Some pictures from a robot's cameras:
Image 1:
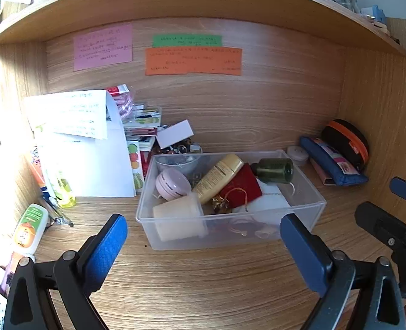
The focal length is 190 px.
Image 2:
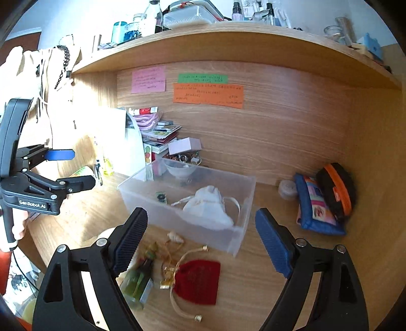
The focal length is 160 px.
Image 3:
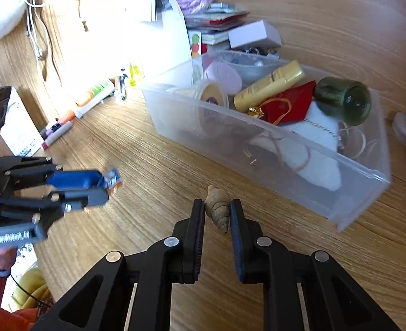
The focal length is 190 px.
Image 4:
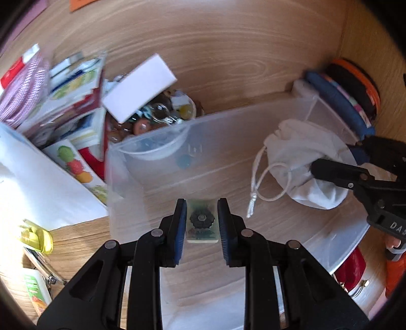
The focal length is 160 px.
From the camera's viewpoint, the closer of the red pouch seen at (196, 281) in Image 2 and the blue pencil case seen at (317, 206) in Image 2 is the red pouch.
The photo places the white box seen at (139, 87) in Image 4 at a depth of 13.5 cm.
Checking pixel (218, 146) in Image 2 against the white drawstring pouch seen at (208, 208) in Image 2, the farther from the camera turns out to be pixel (218, 146) in Image 2.
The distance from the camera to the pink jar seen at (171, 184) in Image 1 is 29.6 cm.
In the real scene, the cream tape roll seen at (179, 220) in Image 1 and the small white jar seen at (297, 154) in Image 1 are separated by 37.3 cm, point to point.
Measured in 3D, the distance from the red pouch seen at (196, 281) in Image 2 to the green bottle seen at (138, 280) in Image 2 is 8.3 cm.
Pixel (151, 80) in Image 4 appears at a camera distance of 13.4 cm.
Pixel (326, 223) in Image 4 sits 15.0 cm from the camera.
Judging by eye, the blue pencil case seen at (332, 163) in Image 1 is 34.9 cm from the camera.
